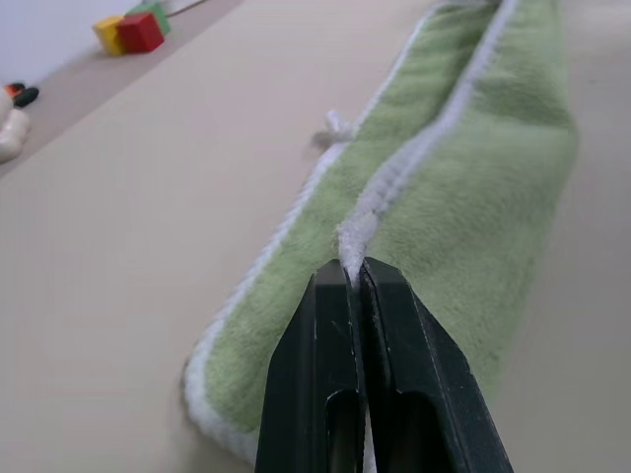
deeper of the surface at (437, 366) and the surface at (394, 253): The surface at (394, 253).
distance camera to the surface at (461, 286): 12cm.
range the surface at (334, 315) to the surface at (379, 345): 1cm.
the surface at (394, 68) depth beyond the surface at (334, 315): 22cm.
line length the surface at (363, 414) to the surface at (394, 68): 29cm.
range the surface at (461, 286) to the surface at (437, 366): 6cm.
